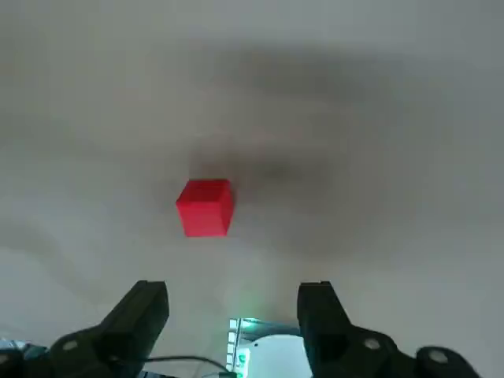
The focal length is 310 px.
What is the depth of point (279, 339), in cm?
49.2
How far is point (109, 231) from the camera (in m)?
0.434
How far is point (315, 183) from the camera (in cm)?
34.6
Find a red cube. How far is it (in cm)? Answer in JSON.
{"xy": [205, 205], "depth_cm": 32.2}
